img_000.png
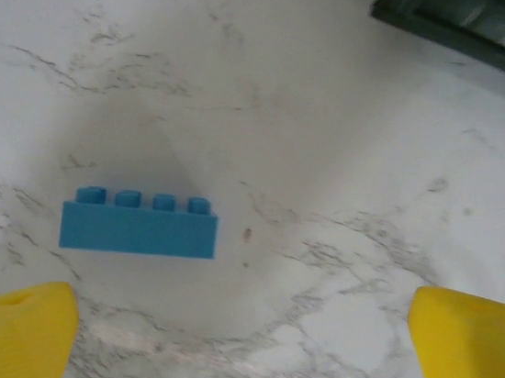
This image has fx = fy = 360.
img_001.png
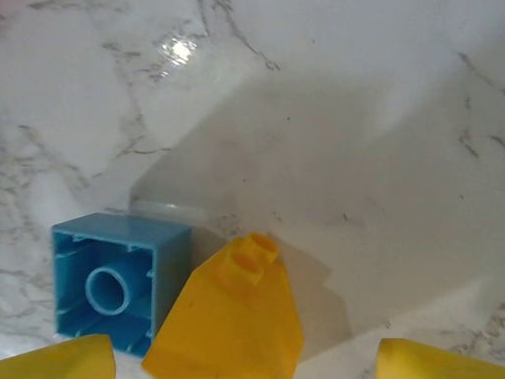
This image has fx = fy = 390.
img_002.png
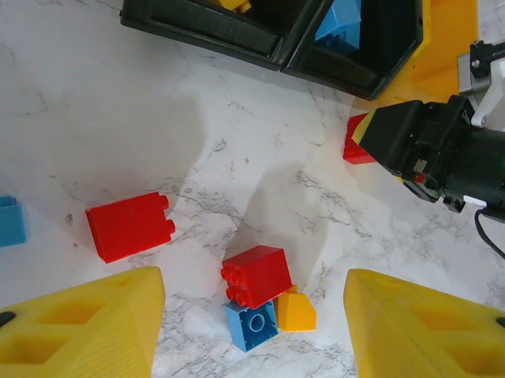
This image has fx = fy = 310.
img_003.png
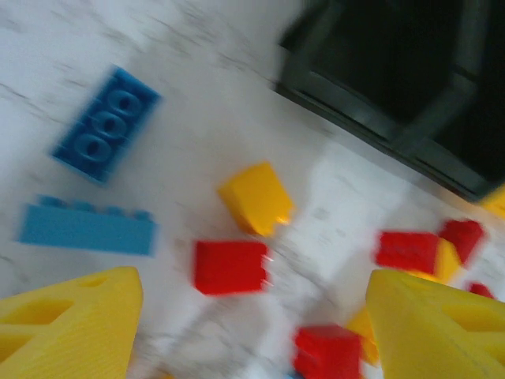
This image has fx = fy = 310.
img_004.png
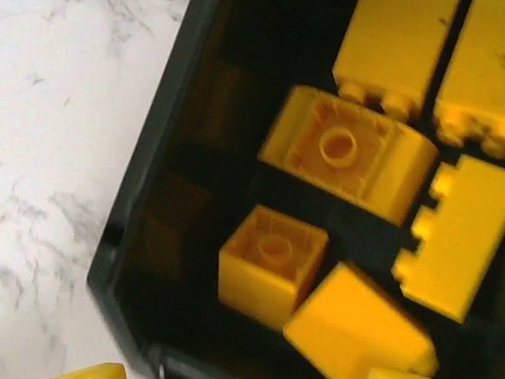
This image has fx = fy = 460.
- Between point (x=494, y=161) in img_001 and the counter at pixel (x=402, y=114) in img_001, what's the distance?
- 2.3cm
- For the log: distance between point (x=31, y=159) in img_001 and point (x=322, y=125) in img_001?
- 9.4cm
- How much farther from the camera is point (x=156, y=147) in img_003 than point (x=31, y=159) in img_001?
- 7.9cm
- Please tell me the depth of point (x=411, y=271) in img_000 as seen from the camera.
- 21.3cm
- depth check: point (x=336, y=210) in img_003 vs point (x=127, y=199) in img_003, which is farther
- point (x=336, y=210) in img_003
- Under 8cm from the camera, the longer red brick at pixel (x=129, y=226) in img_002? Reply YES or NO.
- NO
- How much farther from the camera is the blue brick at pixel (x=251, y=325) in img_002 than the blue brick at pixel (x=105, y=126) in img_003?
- 5.3cm
